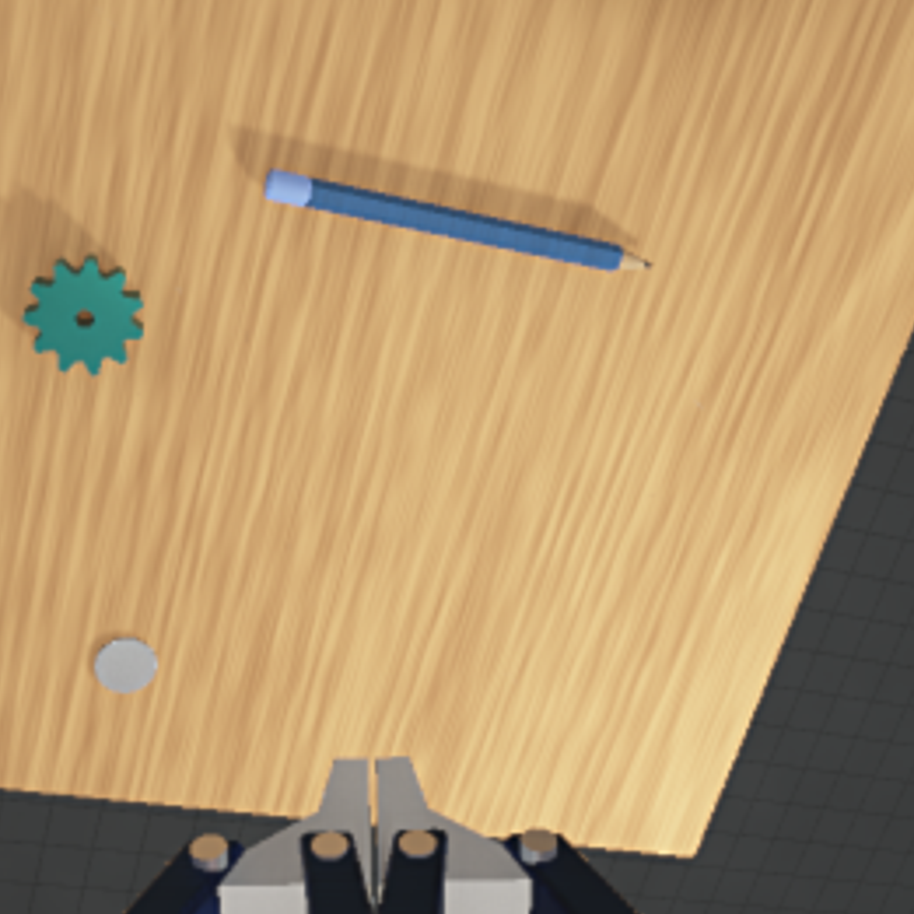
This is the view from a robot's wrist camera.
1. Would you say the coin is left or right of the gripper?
left
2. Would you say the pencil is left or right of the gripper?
right
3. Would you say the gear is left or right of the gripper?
left
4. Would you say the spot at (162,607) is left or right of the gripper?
left
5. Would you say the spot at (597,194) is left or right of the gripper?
right
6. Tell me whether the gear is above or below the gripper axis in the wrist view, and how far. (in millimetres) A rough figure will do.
up by 17
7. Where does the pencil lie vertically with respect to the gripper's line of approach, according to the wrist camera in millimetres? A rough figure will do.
up by 44
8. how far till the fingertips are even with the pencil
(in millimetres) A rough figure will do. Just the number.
218
